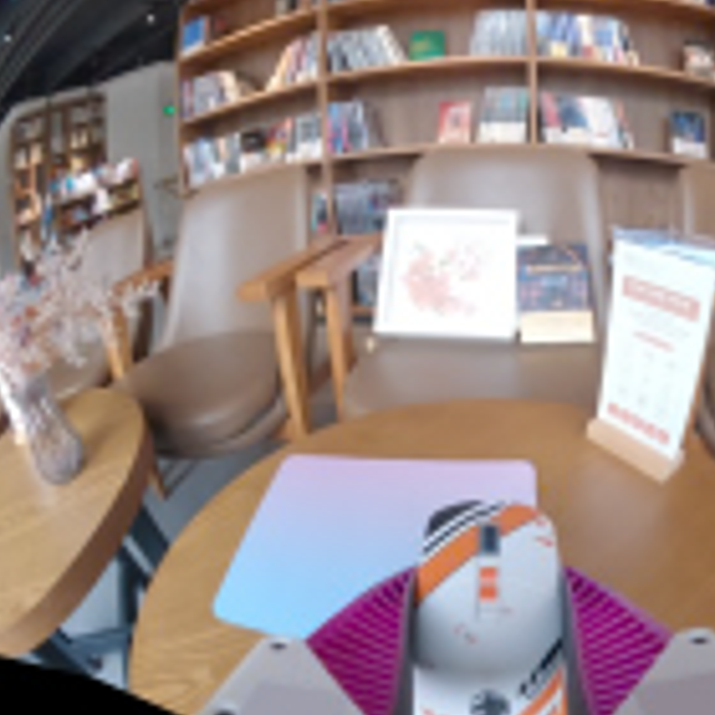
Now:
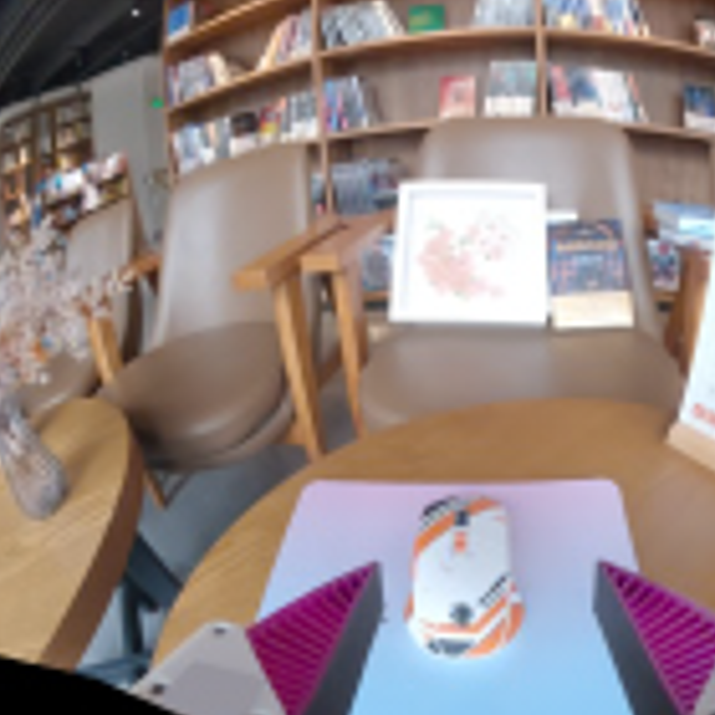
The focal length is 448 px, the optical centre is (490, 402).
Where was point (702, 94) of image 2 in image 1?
[688, 120]
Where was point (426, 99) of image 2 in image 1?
[425, 123]
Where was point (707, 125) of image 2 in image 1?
[692, 150]
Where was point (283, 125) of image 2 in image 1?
[289, 144]
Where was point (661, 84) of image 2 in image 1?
[649, 110]
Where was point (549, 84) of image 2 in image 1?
[539, 111]
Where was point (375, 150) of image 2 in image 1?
[376, 171]
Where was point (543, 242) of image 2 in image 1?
[514, 264]
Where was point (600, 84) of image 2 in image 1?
[588, 111]
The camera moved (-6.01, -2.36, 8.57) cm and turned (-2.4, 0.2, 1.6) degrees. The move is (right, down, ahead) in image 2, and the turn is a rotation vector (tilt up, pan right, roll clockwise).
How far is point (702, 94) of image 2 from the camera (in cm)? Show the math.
Same point in image 1: (688, 120)
Lens distortion: too large to triangulate
Estimated depth: about 135.5 cm
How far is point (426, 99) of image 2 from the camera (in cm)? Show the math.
Same point in image 1: (425, 123)
Lens distortion: too large to triangulate
Estimated depth: about 160.3 cm
